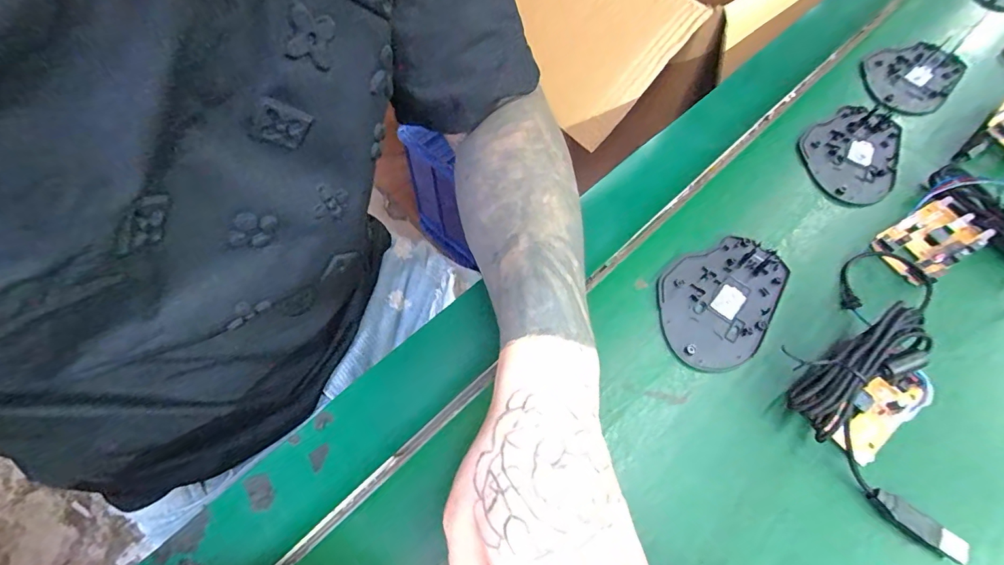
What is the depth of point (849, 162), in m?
0.364
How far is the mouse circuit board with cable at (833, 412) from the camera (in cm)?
25.0
